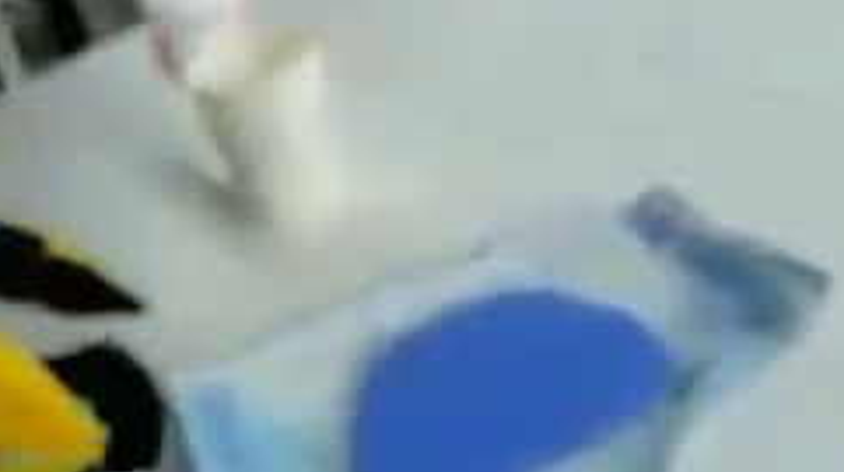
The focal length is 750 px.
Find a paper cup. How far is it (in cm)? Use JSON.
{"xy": [267, 110], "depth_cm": 32.0}
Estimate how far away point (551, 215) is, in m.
0.34
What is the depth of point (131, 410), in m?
0.25
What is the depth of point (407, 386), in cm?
24.3
